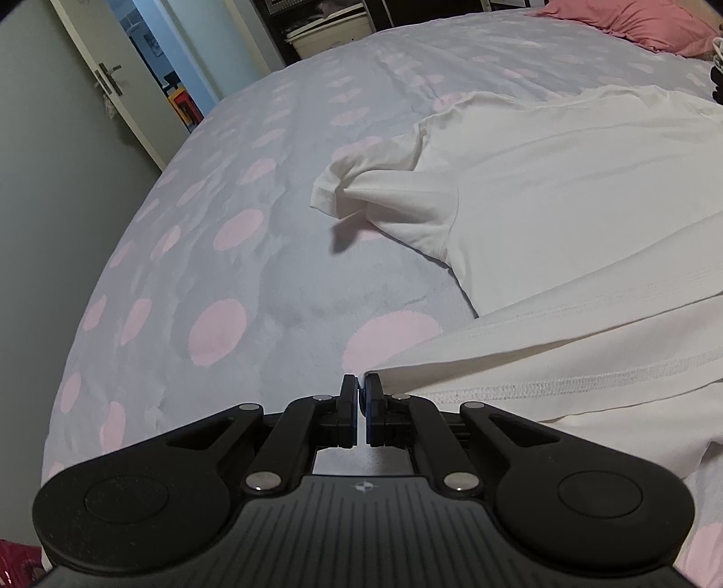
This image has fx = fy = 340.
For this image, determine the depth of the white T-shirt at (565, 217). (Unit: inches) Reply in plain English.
It's about 9.8 inches away.
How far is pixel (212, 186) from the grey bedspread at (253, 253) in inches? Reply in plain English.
Somewhere around 11.4 inches.
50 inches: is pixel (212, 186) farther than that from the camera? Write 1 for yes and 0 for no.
0
